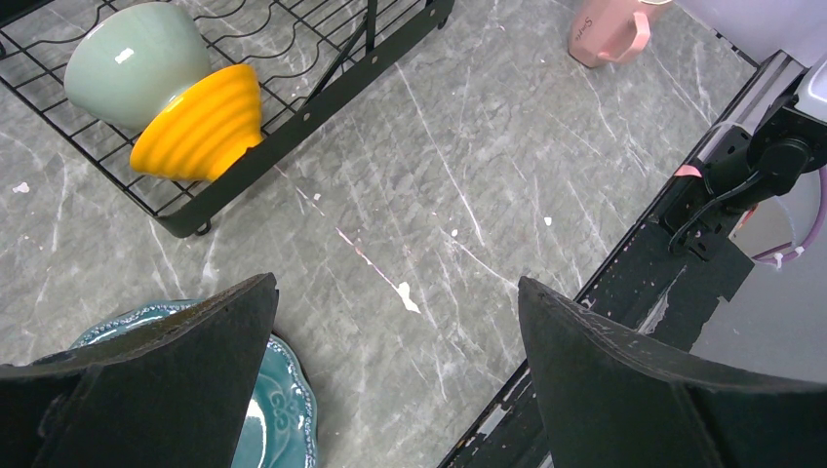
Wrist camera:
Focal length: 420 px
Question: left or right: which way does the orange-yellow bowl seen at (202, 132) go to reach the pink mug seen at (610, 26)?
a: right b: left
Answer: a: right

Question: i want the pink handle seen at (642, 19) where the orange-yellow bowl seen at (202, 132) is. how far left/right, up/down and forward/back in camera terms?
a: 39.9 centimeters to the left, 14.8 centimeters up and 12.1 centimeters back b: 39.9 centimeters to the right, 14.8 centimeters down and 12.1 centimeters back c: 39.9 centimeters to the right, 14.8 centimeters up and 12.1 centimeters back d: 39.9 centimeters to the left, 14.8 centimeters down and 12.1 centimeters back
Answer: d: 39.9 centimeters to the left, 14.8 centimeters down and 12.1 centimeters back

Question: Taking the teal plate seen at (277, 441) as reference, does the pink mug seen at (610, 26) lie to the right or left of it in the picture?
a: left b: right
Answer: b: right

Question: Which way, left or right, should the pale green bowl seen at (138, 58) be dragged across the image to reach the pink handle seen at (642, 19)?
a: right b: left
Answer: a: right

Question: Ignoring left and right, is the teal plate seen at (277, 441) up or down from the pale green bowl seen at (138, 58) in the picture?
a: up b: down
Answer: b: down

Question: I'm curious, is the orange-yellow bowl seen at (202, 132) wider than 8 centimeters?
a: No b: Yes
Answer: a: No

